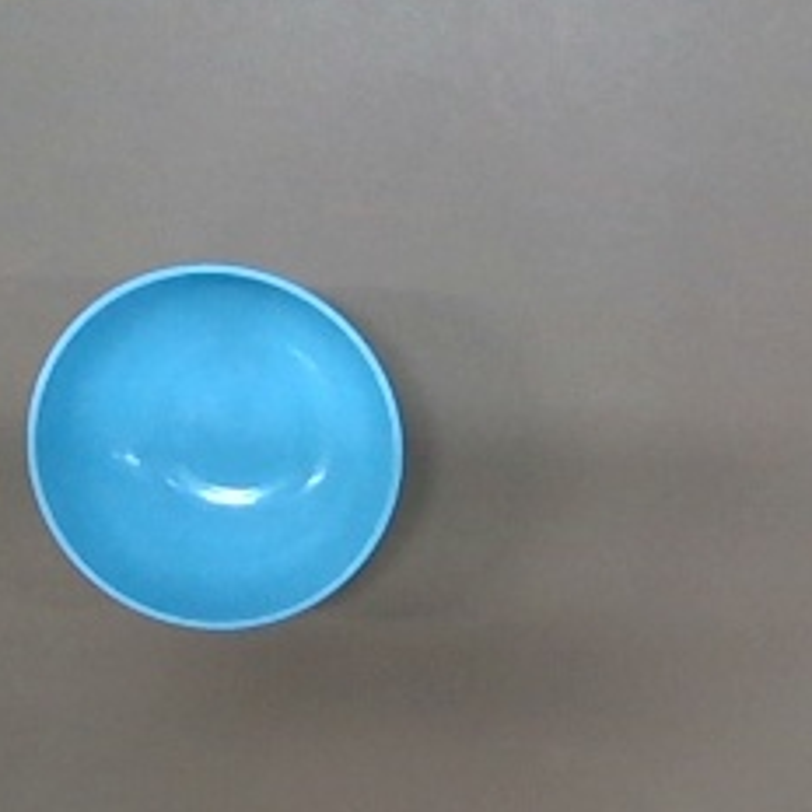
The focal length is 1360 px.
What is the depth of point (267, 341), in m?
0.524
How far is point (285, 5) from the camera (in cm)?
51.2
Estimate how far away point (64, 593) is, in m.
0.556
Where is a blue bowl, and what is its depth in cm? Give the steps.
Location: (215, 449)
Edges: (29, 448), (404, 448)
Apparent size = 404 - 29 = 375 px
Physical size: about 13.9 cm
Depth = focal length * physical size / apparent size = 1360 * 13.9 / 375 = 50.4 cm
